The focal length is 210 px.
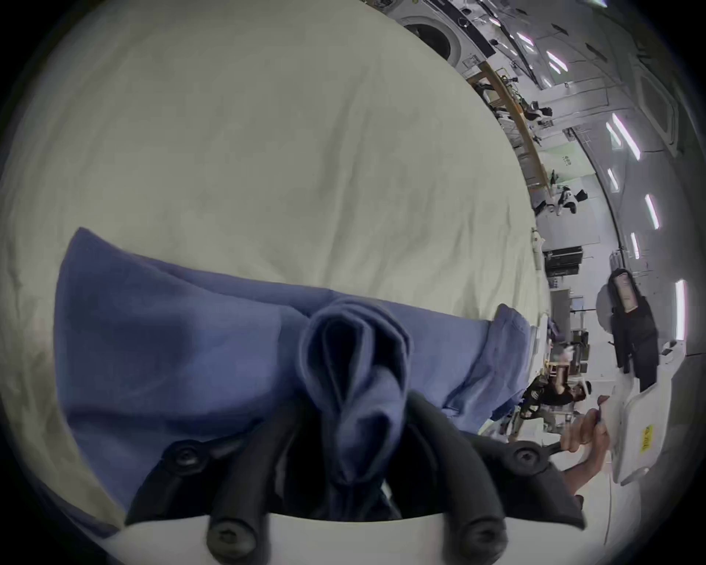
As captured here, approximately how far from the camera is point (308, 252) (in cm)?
10.2

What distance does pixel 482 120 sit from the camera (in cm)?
40.3

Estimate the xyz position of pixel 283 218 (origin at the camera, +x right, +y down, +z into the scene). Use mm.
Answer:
(-34, -31, 94)

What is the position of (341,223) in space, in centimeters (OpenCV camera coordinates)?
(-0.7, -3.3, 11.2)

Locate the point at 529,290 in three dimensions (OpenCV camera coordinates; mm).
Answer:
(451, 19, 413)

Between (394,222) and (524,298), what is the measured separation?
1.428 feet

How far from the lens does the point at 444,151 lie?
198 mm

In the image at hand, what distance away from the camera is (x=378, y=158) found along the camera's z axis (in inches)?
5.24

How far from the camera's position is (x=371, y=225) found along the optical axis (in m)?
0.125

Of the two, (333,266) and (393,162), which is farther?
(393,162)

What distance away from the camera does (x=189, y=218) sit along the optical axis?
0.068 m

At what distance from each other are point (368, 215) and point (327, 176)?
35 millimetres

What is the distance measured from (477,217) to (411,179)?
0.136 m

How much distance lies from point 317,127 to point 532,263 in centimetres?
66.5

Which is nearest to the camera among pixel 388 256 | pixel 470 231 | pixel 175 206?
pixel 175 206

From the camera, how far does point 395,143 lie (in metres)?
0.146

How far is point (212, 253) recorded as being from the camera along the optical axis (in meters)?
0.074

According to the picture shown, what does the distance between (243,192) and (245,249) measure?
0.088 ft

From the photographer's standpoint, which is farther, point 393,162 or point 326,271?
point 393,162

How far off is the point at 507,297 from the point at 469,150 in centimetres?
24.7

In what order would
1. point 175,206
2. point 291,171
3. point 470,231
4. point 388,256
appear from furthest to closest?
point 470,231 → point 388,256 → point 291,171 → point 175,206

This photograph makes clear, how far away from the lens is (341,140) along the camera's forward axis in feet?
0.379

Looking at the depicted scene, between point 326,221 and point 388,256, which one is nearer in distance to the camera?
point 326,221
